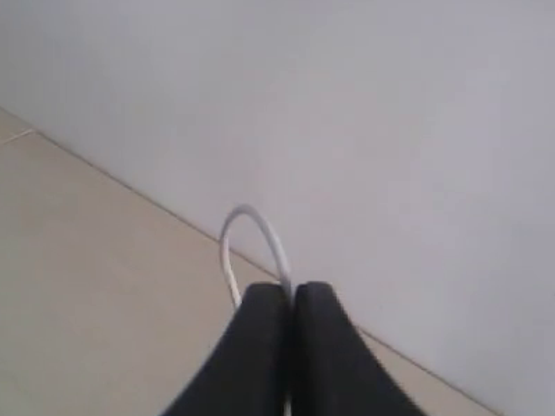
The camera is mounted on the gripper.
By my estimate, the spot at pixel (458, 29) is 54 cm from the camera.
Seen from the camera, the spot at pixel (438, 166) lies at a depth of 61 cm.
The spot at pixel (454, 308) sits 69 cm from the camera.
The distance between the lens and the spot at pixel (274, 330) is 10 cm.
Seen from the camera, of the spot at pixel (278, 35) and the spot at pixel (283, 326) the further one is the spot at pixel (278, 35).
The photo places the spot at pixel (313, 376) at a depth of 9 cm.
Going straight from the spot at pixel (458, 29) to the spot at pixel (283, 326) covers 48 cm.
